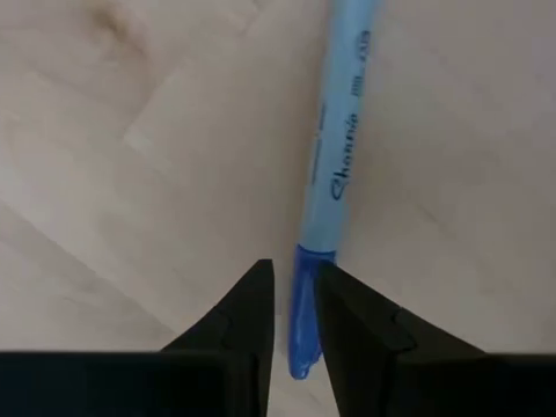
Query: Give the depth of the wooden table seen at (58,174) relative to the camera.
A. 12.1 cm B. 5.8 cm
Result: A
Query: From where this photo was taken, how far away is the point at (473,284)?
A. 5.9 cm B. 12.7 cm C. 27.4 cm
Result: B
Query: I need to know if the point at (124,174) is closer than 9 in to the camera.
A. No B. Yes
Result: B
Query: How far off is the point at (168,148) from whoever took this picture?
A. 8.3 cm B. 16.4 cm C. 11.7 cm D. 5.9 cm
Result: C
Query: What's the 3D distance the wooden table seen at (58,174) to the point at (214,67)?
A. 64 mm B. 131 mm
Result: A
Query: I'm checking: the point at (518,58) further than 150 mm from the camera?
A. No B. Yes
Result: A
